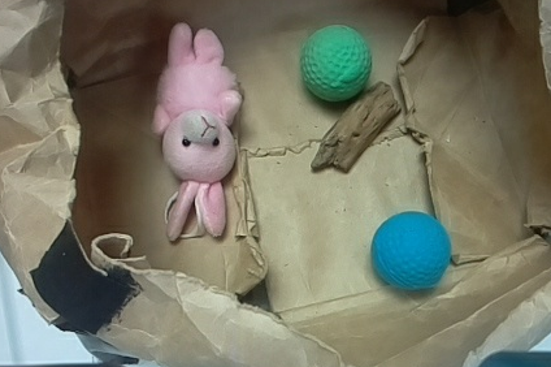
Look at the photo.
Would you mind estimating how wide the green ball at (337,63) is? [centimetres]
3.9 cm
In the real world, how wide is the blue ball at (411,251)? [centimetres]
3.9 cm
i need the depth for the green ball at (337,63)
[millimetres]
223 mm
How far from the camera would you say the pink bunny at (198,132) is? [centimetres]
20.8 cm
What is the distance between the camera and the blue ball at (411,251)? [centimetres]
21.2 cm
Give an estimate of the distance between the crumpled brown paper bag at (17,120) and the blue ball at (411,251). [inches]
6.9 in
